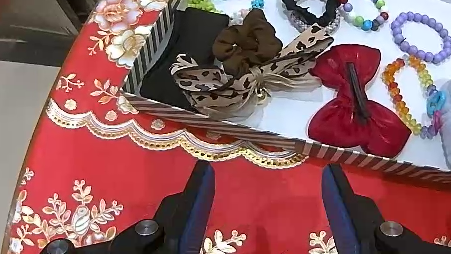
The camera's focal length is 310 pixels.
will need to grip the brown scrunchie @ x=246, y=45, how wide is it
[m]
0.050 metres
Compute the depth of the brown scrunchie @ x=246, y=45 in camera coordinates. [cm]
23.9 centimetres
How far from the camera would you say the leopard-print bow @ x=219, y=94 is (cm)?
22.0 centimetres
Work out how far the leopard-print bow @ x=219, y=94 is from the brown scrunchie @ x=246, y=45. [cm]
4.7 centimetres
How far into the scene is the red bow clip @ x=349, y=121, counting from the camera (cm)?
23.5 centimetres
